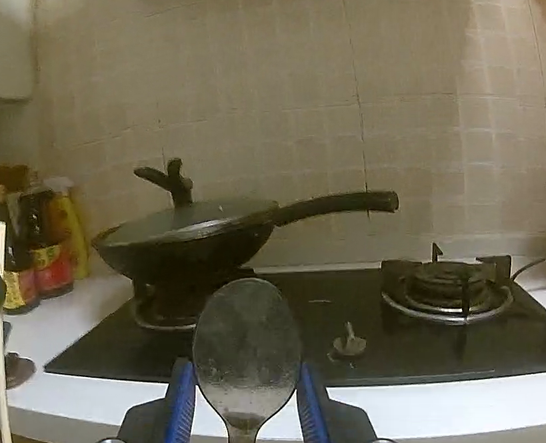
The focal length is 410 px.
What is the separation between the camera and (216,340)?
0.397 feet

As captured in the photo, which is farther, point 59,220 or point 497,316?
point 59,220

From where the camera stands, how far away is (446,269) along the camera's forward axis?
616 mm

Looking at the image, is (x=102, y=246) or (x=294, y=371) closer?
(x=294, y=371)

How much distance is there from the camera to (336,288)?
2.335 ft

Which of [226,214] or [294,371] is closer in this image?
[294,371]

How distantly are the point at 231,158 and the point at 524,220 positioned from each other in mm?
686

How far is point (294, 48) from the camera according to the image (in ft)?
2.775

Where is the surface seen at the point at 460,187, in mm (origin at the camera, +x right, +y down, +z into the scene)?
(412, -84, 839)

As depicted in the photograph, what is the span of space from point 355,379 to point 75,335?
464 mm

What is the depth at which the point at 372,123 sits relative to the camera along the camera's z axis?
33.41 inches

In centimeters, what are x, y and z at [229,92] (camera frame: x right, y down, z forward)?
(-9.4, -28.9, 88.5)

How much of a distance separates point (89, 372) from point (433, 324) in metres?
0.472

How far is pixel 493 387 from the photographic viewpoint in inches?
14.30

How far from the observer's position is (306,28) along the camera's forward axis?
833 mm

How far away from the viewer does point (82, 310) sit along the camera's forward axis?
28.54 inches

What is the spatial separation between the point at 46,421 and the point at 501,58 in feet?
3.473

